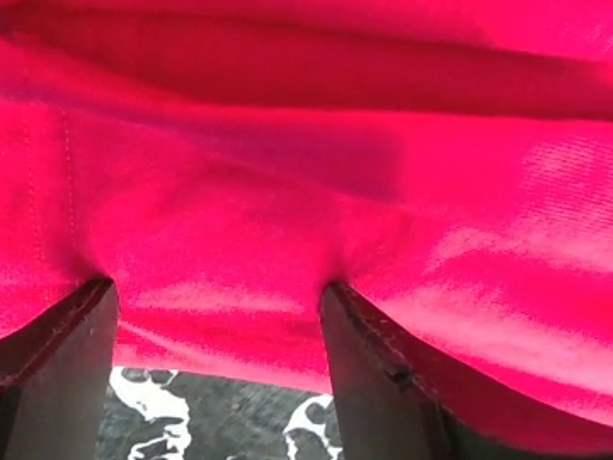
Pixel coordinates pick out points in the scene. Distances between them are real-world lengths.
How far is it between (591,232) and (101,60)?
0.308ft

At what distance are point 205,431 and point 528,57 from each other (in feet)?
0.472

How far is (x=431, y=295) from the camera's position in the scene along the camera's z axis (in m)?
0.145

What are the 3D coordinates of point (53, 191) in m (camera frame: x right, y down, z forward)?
(-0.047, -0.007, 0.119)

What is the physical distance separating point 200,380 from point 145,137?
8.7 cm

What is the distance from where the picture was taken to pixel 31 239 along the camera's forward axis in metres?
0.125

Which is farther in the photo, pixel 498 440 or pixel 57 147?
pixel 57 147

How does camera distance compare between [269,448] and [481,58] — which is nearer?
[481,58]

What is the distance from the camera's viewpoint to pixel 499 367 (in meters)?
0.163

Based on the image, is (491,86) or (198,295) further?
(198,295)

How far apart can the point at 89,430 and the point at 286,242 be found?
5.4cm

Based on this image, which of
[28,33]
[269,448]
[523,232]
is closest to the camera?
[28,33]

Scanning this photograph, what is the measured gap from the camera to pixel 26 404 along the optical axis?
8.6cm

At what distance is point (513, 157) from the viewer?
0.394 feet

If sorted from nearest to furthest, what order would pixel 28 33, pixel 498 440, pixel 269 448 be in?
1. pixel 498 440
2. pixel 28 33
3. pixel 269 448

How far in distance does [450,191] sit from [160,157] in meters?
0.053

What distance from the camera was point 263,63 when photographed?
0.352ft

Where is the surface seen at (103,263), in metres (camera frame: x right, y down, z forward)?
(-0.042, 0.007, 0.133)

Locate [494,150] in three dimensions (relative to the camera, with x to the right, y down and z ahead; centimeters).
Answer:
(3.2, -1.4, 11.9)

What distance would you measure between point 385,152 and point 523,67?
2.6 centimetres

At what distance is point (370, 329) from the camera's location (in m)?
0.116

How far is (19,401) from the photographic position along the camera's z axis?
8.3cm

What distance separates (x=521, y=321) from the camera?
0.149 m
